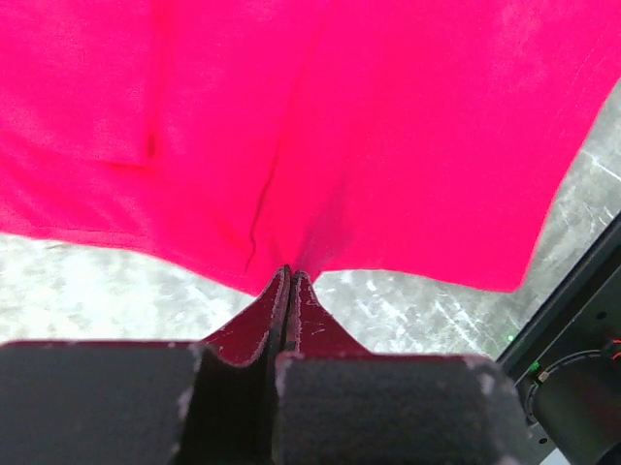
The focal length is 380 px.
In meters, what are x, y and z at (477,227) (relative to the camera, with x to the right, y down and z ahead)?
(0.092, -0.004, 0.206)

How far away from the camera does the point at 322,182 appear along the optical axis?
0.188m

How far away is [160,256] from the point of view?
0.199 meters

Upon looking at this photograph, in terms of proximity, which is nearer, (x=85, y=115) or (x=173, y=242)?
(x=85, y=115)

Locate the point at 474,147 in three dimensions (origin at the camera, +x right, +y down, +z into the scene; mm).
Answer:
(83, -44, 189)

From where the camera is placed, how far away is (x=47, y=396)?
3.1cm

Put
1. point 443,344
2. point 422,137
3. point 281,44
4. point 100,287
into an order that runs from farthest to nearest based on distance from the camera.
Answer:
1. point 443,344
2. point 100,287
3. point 422,137
4. point 281,44

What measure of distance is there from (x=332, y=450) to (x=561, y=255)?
0.805 ft

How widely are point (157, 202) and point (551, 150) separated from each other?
0.660 ft

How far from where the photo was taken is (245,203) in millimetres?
189

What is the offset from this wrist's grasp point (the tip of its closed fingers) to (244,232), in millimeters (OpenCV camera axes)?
(-27, -19, 43)

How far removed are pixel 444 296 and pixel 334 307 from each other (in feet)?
0.222

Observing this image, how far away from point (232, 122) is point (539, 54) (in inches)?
5.77

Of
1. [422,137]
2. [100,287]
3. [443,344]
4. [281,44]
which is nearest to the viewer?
[281,44]

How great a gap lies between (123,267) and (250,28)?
0.141 meters

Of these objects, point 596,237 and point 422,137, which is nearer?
point 422,137

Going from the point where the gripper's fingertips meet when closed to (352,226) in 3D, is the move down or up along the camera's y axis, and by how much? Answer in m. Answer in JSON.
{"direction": "up", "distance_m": 0.022}

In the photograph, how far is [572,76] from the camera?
180mm

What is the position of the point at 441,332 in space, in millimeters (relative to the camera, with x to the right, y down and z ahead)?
(84, 62, 240)

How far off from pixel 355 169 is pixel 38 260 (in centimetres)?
17.7

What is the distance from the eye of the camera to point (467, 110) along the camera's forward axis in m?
0.182

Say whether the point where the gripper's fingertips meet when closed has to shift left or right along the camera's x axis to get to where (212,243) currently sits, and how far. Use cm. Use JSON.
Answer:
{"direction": "left", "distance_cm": 4.3}

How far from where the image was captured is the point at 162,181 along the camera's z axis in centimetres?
18.1

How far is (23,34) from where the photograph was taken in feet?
0.507

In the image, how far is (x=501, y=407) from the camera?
3.1 centimetres

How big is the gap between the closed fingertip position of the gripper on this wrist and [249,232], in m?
0.053

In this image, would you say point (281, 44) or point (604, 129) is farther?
point (604, 129)
